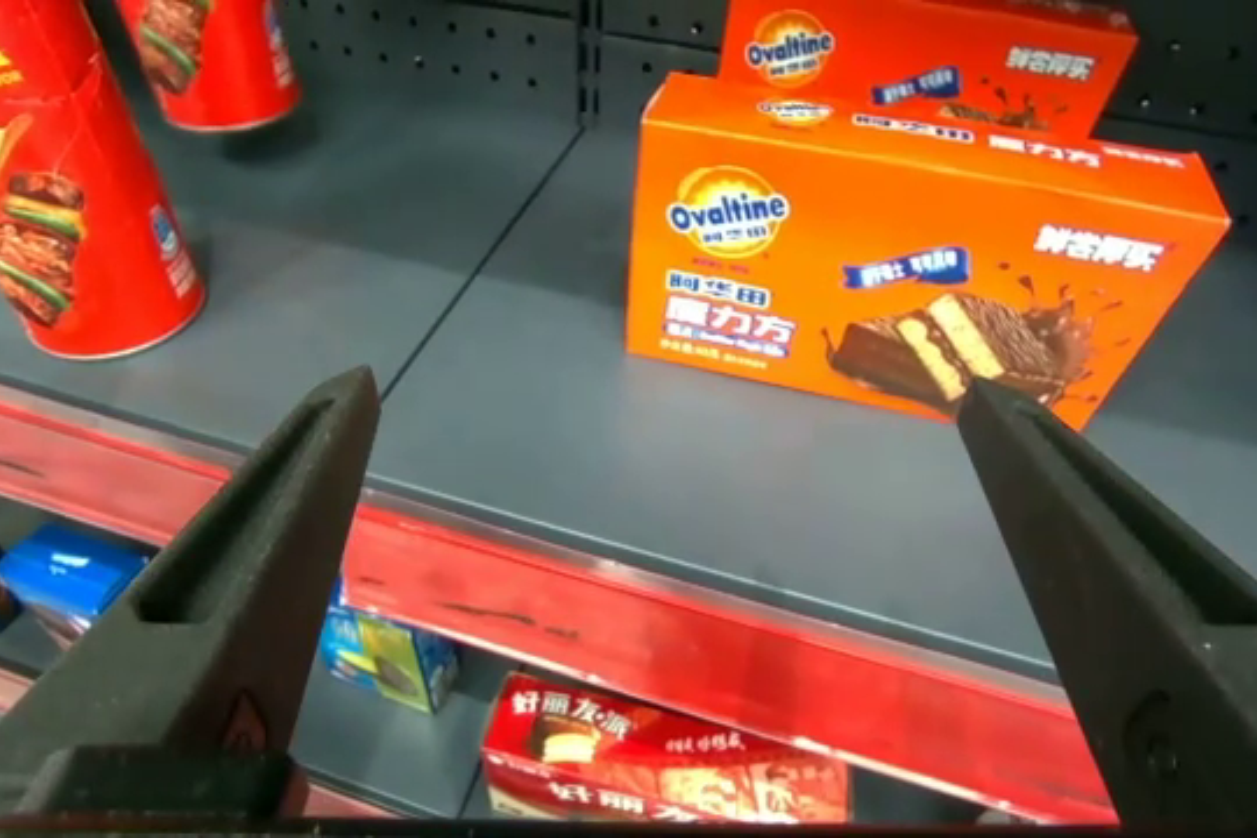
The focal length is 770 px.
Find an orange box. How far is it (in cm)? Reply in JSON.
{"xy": [929, 245], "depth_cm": 24.4}
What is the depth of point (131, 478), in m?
0.279
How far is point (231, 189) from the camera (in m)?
0.383
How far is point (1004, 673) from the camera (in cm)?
22.5
